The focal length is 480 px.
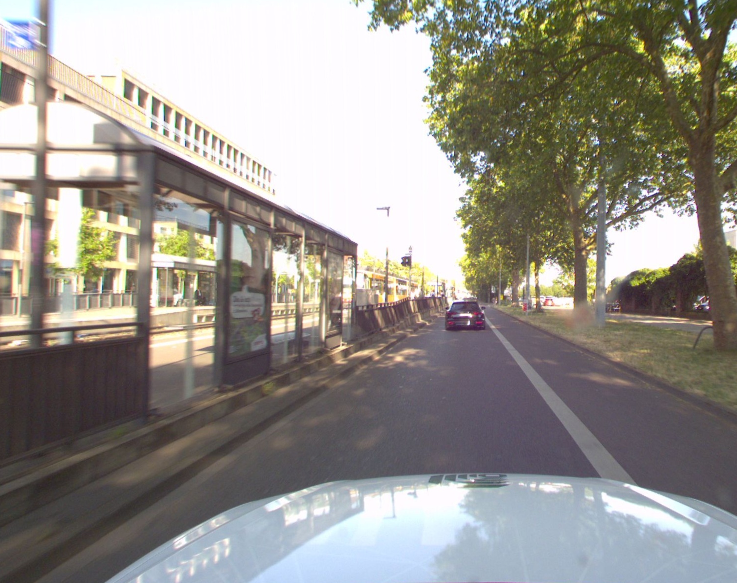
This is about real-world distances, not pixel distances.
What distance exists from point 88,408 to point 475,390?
4.99 meters

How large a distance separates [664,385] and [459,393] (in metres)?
3.30

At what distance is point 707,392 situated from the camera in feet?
19.3

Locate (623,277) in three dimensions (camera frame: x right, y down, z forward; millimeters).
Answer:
(24846, -1327, 42421)

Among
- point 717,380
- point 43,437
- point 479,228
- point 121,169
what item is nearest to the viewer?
point 43,437

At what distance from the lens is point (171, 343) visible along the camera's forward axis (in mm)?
11416

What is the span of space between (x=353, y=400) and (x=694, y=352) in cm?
847

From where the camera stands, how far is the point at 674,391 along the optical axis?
6.48 metres

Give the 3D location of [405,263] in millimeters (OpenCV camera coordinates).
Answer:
(2329, -1516, 26725)

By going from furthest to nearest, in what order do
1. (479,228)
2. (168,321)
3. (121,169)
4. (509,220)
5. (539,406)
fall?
(479,228) → (509,220) → (168,321) → (539,406) → (121,169)

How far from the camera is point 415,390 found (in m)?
7.57

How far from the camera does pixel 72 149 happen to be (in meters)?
5.22

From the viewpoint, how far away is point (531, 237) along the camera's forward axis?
124 ft

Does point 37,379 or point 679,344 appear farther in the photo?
point 679,344

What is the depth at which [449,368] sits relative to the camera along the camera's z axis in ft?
32.0

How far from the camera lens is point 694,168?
36.1ft

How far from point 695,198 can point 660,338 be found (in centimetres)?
521

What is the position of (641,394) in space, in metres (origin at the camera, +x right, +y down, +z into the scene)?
(4.12, 1.54, 6.54)

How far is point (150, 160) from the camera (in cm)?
503

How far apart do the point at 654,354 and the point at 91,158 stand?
10.7m

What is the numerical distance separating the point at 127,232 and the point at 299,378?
2115 inches

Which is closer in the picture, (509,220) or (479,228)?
(509,220)

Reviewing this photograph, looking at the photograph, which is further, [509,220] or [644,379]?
[509,220]
